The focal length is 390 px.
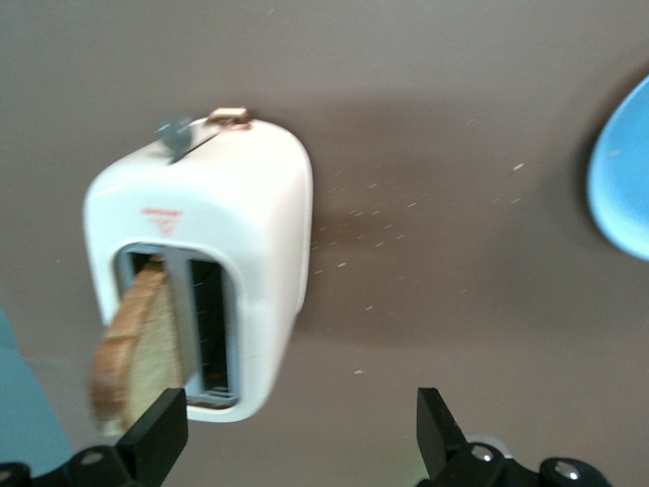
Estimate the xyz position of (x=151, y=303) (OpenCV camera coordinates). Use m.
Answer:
(-0.111, 0.035, 0.247)

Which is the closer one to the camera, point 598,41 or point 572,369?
point 598,41

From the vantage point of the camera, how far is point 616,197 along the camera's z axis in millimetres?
357

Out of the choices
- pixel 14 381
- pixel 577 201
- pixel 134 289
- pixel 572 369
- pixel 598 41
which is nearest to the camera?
pixel 134 289

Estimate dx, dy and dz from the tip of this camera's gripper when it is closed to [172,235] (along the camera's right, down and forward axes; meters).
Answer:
(-0.087, -0.070, 0.081)

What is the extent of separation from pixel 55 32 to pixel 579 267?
0.551m

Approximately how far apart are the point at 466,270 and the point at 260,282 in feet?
0.822

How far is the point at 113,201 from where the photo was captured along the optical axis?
23.9 cm

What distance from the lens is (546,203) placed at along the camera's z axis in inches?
14.79

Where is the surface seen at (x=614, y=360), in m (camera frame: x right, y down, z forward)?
(0.331, 0.131, 0.451)

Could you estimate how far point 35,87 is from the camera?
14.81 inches

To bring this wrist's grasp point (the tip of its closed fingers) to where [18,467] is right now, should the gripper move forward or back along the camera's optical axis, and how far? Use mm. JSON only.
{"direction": "back", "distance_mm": 64}

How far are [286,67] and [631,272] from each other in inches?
15.62

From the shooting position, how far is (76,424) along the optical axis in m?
0.616

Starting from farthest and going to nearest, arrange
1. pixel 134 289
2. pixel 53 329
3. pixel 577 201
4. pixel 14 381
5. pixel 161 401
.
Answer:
pixel 14 381, pixel 53 329, pixel 577 201, pixel 134 289, pixel 161 401

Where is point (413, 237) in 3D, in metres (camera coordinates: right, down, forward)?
(0.088, -0.010, 0.407)

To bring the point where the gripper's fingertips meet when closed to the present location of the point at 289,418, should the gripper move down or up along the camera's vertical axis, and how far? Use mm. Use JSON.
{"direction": "down", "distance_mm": 180}

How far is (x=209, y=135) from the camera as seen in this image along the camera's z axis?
0.295 m

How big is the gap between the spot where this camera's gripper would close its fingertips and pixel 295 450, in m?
0.490

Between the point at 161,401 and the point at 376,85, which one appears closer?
the point at 161,401

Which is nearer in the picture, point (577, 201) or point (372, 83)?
point (372, 83)

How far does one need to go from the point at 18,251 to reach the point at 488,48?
551 mm

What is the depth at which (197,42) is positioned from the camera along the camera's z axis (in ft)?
1.125

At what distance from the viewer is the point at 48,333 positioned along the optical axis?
1.729 ft

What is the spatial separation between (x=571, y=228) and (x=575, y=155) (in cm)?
7.4

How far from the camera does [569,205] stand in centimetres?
37.4

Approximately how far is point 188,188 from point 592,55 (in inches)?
13.09
